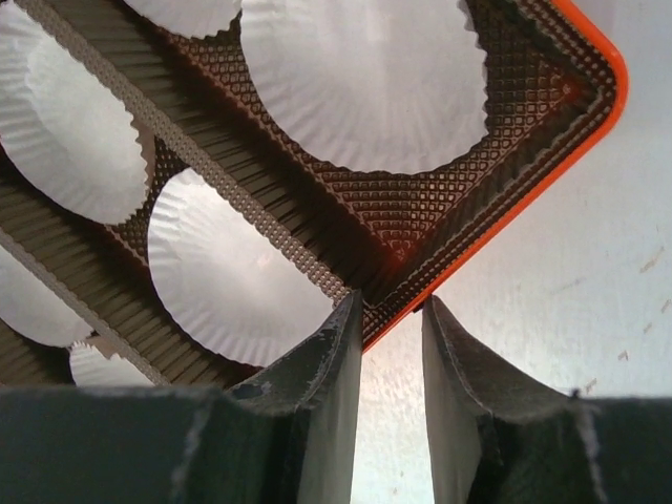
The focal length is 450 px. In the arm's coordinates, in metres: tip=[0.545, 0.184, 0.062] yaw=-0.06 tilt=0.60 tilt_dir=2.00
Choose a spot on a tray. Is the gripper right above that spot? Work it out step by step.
Tray: pixel (376, 231)
Spot straight below the gripper: (392, 303)
Offset right in the image ≈ -0.017 m
Offset up in the image ≈ 0.013 m
Image right, in the arm's axes = (cos(yaw), sin(yaw)) = (cos(-0.06), sin(-0.06)) = (0.998, -0.060)
Image up, in the arm's axes = (-sin(yaw), cos(yaw)) = (0.060, 0.998)
Move = offset right · image right + offset up · image up = -0.017 · (0.998, -0.060) + 0.013 · (0.060, 0.998) = (-0.016, 0.014) m
Target = tip + move = (0.545, 0.184) + (-0.016, 0.014) = (0.529, 0.198) m
Length of the move = √((-0.016)² + 0.014²) = 0.021 m
Lined up (within 0.02 m)? 0.021 ≥ 0.02, so no
